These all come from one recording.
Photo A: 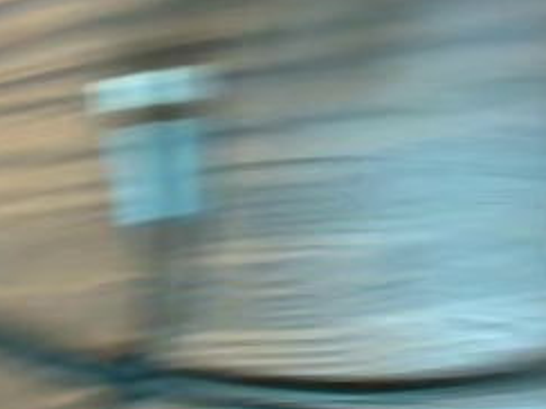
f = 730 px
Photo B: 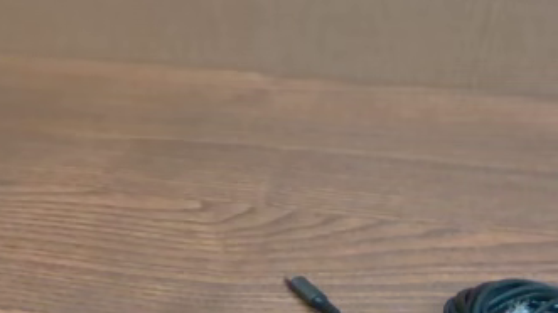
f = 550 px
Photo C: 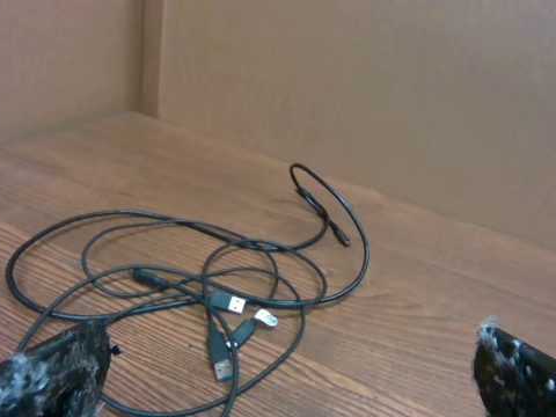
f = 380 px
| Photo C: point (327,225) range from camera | 48.5 cm |
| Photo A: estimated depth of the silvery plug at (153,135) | 11.9 cm |
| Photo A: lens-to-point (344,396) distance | 15.8 cm |
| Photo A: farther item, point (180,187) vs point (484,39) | point (180,187) |
